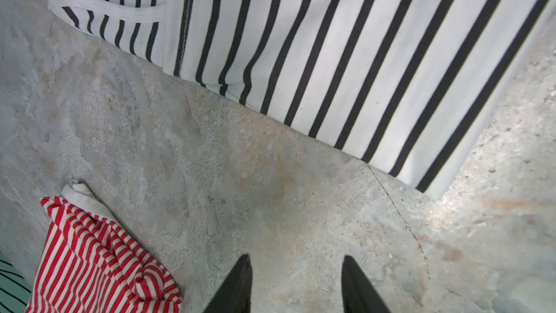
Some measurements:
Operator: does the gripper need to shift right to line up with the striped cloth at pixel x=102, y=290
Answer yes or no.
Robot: No.
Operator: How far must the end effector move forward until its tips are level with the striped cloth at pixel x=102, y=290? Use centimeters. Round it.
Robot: Approx. 9 cm.
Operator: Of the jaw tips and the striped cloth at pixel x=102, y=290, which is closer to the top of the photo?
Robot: The jaw tips.
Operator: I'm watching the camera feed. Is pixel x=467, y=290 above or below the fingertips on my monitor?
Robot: Below.
